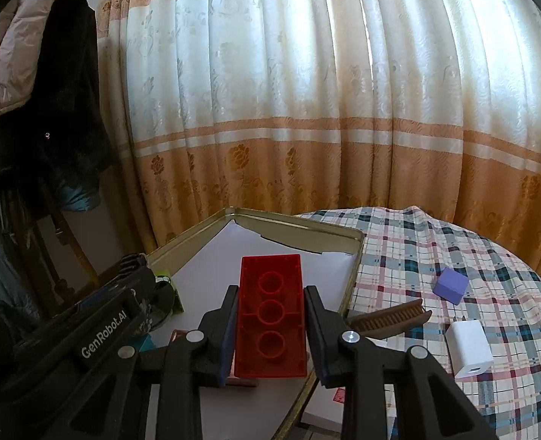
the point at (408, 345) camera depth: 6 inches
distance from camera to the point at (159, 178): 34 inches
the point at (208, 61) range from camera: 24 inches
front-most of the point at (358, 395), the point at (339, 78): the point at (358, 395)
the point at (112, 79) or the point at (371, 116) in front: the point at (371, 116)
